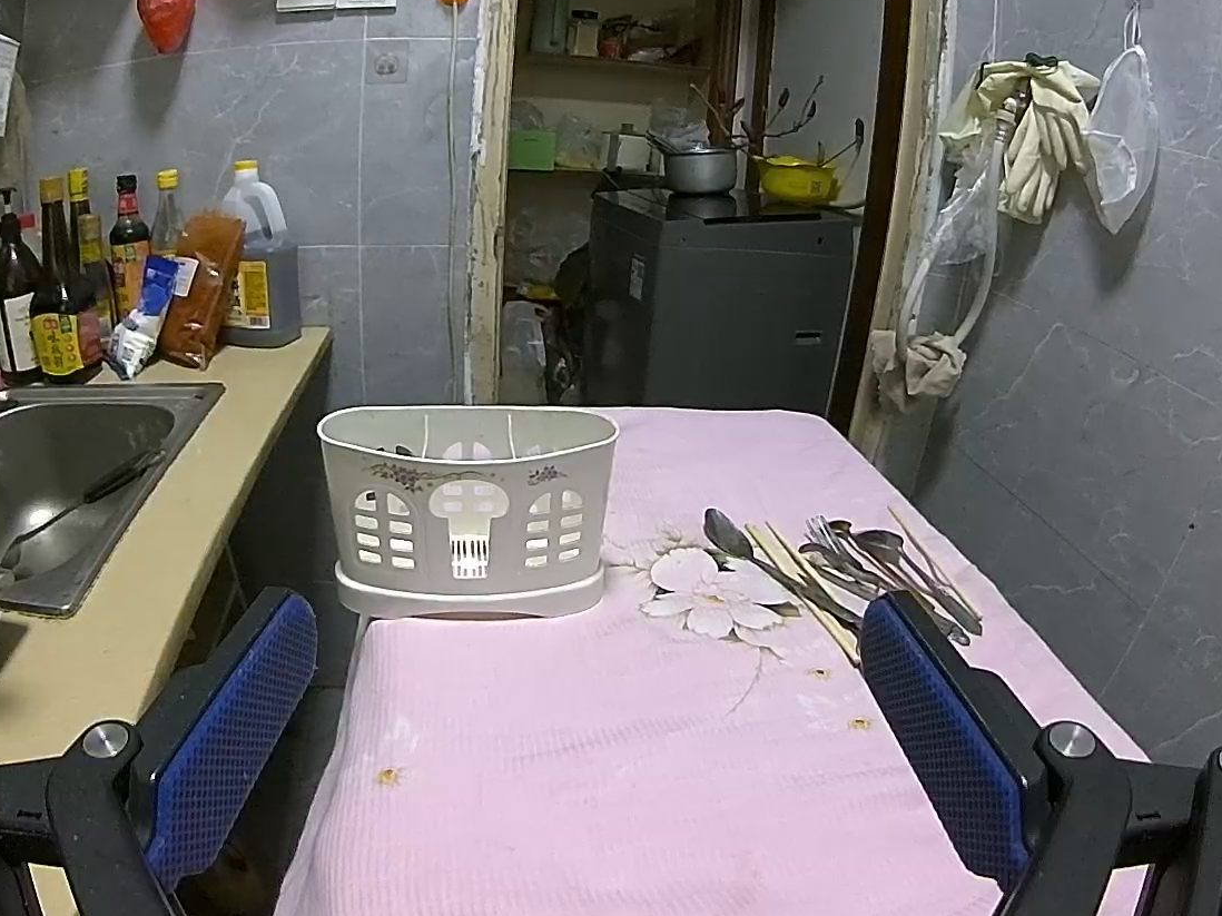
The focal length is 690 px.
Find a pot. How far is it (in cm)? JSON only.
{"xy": [696, 171], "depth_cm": 163.8}
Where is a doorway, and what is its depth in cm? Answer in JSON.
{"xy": [764, 51], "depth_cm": 191.4}
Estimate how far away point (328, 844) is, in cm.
26.5
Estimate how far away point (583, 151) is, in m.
2.143
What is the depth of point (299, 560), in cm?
109.8
